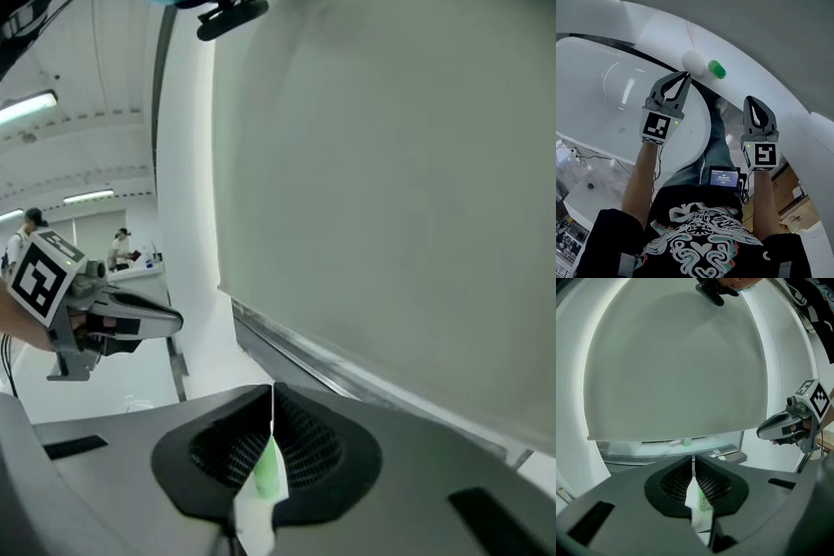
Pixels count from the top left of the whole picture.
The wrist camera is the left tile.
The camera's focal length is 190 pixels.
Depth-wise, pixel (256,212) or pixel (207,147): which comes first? That's pixel (256,212).
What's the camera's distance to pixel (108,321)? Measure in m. I'd say 0.144 meters.
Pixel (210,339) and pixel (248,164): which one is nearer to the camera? Pixel (248,164), I think.
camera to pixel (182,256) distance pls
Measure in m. Roughly 0.552 meters from the viewpoint.
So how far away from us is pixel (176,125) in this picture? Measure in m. Pixel (176,125) sits about 0.472 meters away.
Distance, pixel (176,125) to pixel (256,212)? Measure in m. They're about 0.468 meters apart.
